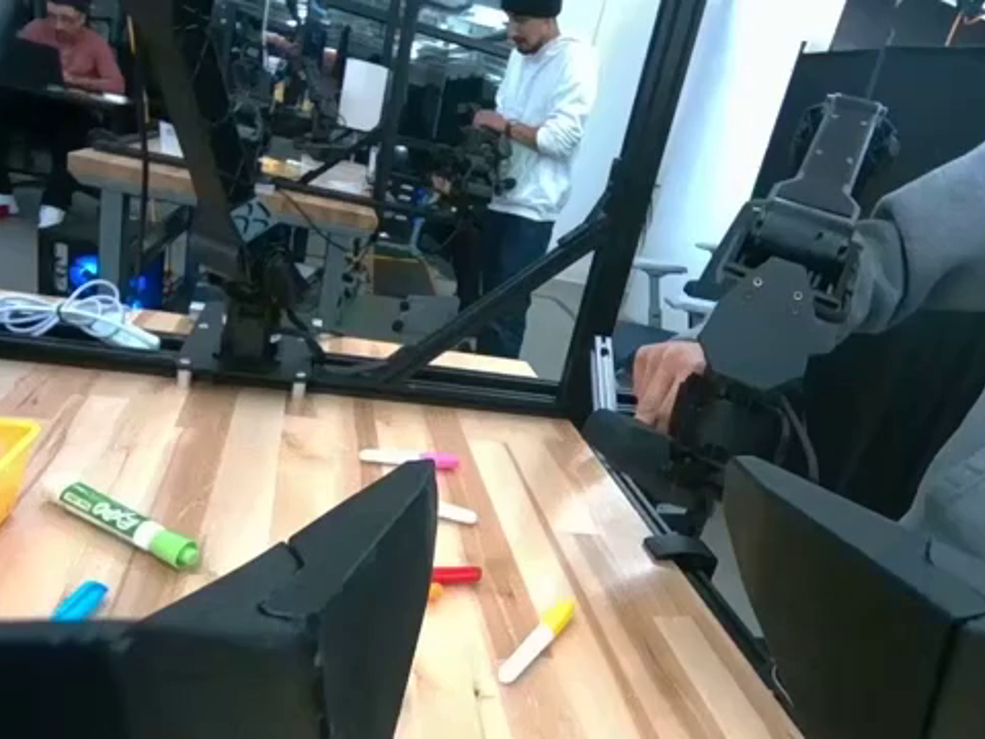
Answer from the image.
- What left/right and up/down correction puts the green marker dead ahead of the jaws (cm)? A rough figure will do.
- 29 centimetres left; 17 centimetres down
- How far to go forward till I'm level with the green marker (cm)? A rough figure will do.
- 27 centimetres
